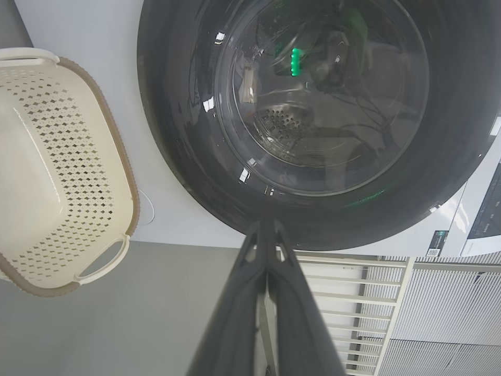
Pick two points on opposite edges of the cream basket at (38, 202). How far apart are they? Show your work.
Real span ~ 29.0 cm
Edge pixels: (38, 49), (38, 295)
Span in the image = 295 - 49 = 246 px
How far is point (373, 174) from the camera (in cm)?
37.4
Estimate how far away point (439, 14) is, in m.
0.256
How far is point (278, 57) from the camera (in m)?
0.343
